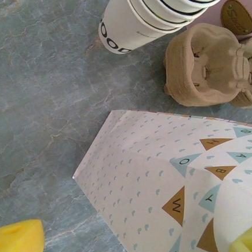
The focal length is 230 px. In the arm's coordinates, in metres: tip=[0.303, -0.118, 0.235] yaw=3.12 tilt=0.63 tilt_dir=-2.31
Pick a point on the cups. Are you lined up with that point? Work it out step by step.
Cups: pixel (146, 20)
Where the gripper would land, going straight down: (44, 168)
Gap right in the image ≈ 0.086 m
Gap up in the image ≈ 0.155 m
Image right, in the arm's axes = (cos(yaw), sin(yaw)) = (cos(3.12), sin(3.12)) = (-1.000, 0.022)
Image up, in the arm's axes = (-sin(yaw), cos(yaw)) = (-0.022, -1.000)
Move = gap right × image right + gap up × image up = 0.086 × (-1.000, 0.022) + 0.155 × (-0.022, -1.000) = (-0.089, -0.153) m
New position = tip + move = (0.303, -0.118) + (-0.089, -0.153) = (0.214, -0.271) m
Length of the move = √((-0.089)² + (-0.153)²) = 0.177 m
Lined up (within 0.02 m)? 0.177 ≥ 0.02, so no
